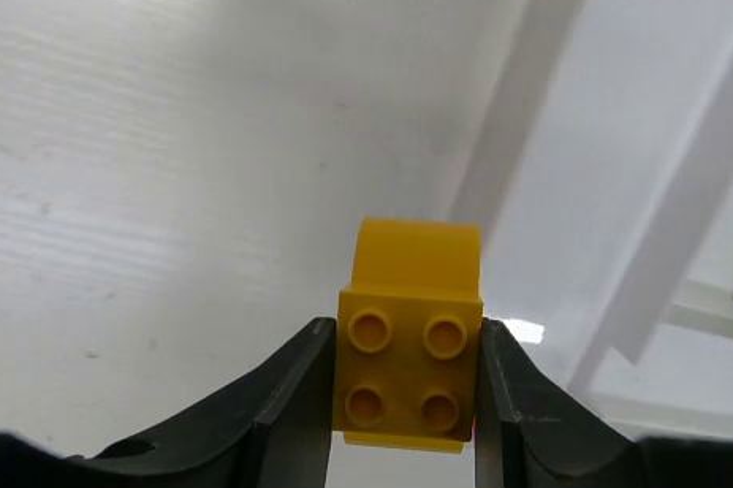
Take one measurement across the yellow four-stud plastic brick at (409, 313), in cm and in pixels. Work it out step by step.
Actual span ≈ 5.3 cm
Opposite edges: (398, 446), (418, 222)
Span in the image = √((418 - 398)² + (446 - 222)²) = 225 px
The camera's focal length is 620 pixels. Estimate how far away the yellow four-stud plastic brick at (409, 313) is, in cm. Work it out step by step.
Depth = focal length × actual span / span in the image = 620 × 5.3 / 225 = 14.6 cm
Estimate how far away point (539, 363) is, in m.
0.333
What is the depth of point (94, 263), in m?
0.254
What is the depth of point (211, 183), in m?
0.252
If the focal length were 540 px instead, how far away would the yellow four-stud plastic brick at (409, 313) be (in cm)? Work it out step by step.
Depth = focal length × actual span / span in the image = 540 × 5.3 / 225 = 12.7 cm
